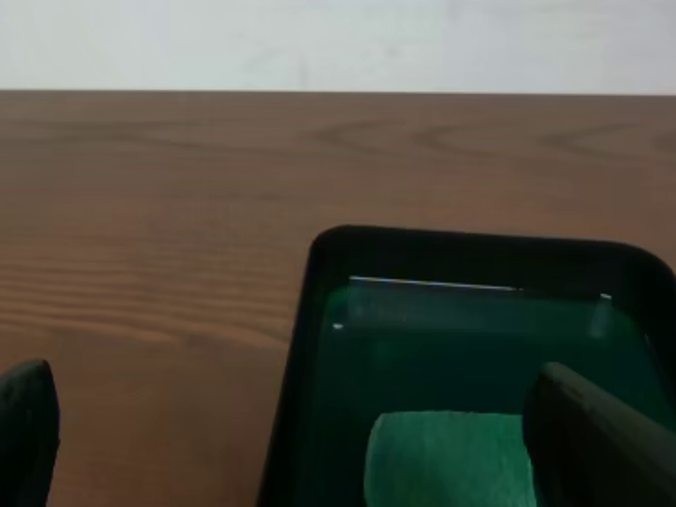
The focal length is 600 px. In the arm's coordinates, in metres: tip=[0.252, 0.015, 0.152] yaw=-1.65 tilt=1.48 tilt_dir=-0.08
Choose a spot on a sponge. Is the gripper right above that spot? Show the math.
Sponge: pixel (445, 467)
Where the gripper would land: below the image
Gap right in the image ≈ 0.056 m
Gap up in the image ≈ 0.072 m
Image right, in the arm's axes = (cos(yaw), sin(yaw)) = (cos(-1.65), sin(-1.65)) = (-0.079, -0.997)
Image up, in the arm's axes = (-sin(yaw), cos(yaw)) = (0.997, -0.079)
Move = gap right * image right + gap up * image up = 0.056 * (-0.079, -0.997) + 0.072 * (0.997, -0.079) = (0.067, -0.062) m
Goal = tip + move = (0.252, 0.015) + (0.067, -0.062) = (0.319, -0.047) m
Length of the move = sqrt(0.067^2 + (-0.062)^2) = 0.091 m
Lined up (within 0.02 m)? 0.091 >= 0.02, so no
